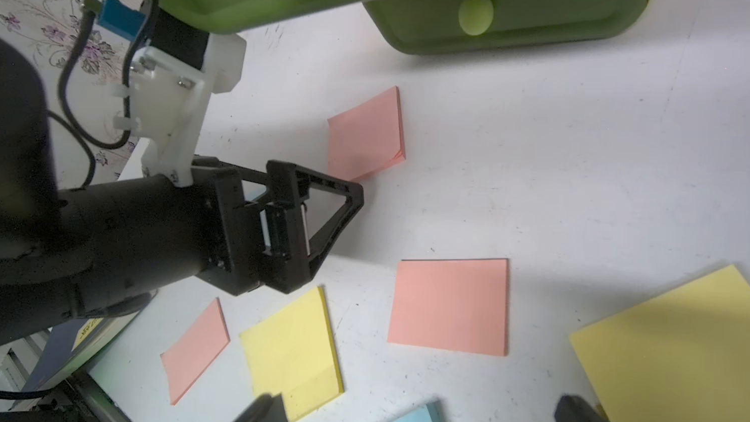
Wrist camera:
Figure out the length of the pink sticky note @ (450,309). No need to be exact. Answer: Approx. 3 in.
